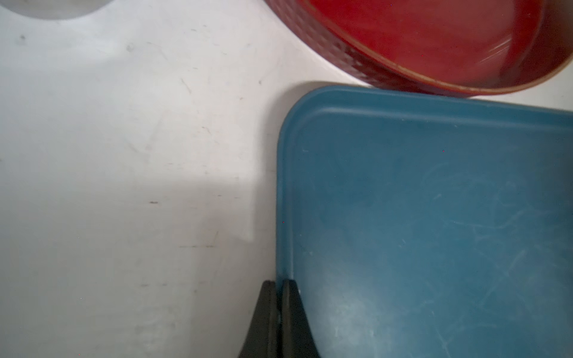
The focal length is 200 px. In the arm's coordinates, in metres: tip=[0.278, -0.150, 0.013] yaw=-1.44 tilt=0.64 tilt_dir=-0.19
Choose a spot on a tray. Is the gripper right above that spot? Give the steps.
Tray: pixel (434, 217)
Going straight down, the gripper lands at: (281, 284)
Offset right in the picture ≈ 0.087 m
Offset up in the picture ≈ 0.030 m
Picture right, in the arm's axes = (cos(yaw), sin(yaw)) = (cos(-1.44), sin(-1.44)) = (0.130, -0.991)
Picture up, in the arm's axes = (-sin(yaw), cos(yaw)) = (0.991, 0.130)
Move = offset right * picture right + offset up * picture up = 0.087 * (0.130, -0.991) + 0.030 * (0.991, 0.130) = (0.041, -0.082) m
Target = tip + move = (0.278, -0.150) + (0.041, -0.082) = (0.319, -0.232) m
Distance to move = sqrt(0.041^2 + (-0.082)^2) = 0.092 m
Lined up (within 0.02 m)? 0.092 >= 0.02, so no
